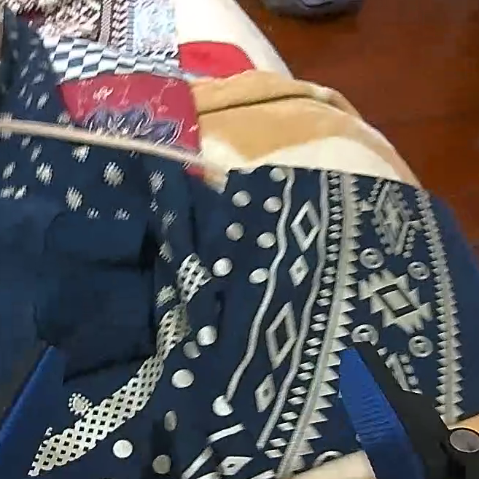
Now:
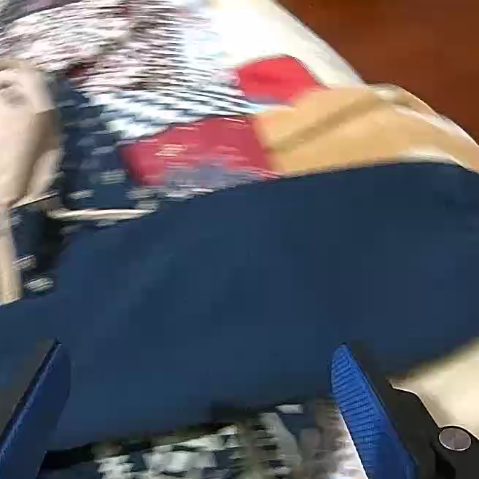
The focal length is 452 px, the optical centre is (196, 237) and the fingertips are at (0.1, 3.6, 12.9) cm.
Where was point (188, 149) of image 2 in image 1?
[118, 96]
